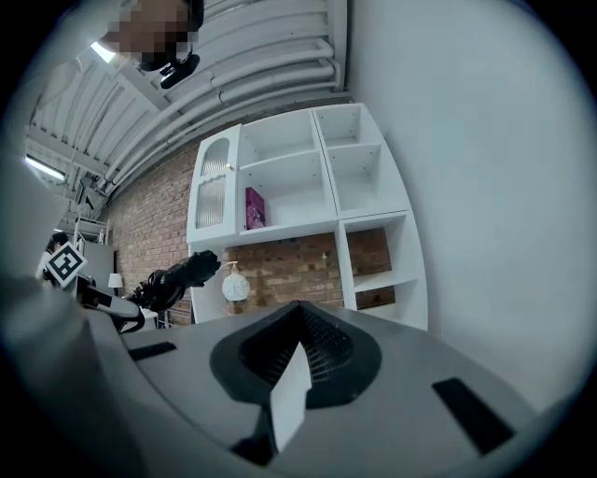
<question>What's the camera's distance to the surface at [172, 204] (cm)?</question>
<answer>106.9</answer>
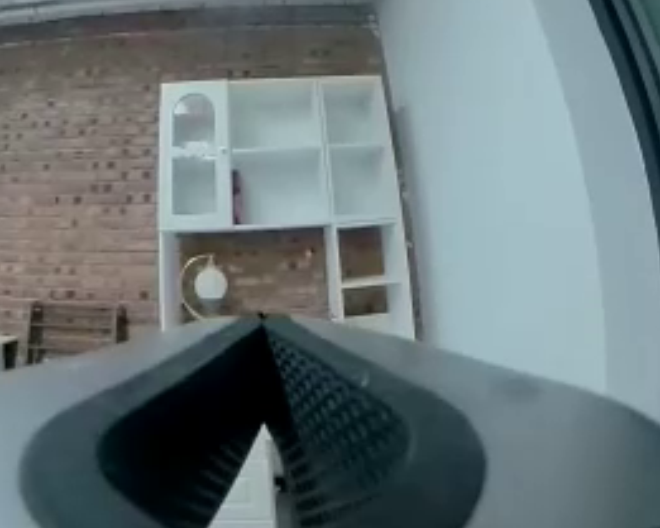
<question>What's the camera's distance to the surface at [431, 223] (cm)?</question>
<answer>177.1</answer>
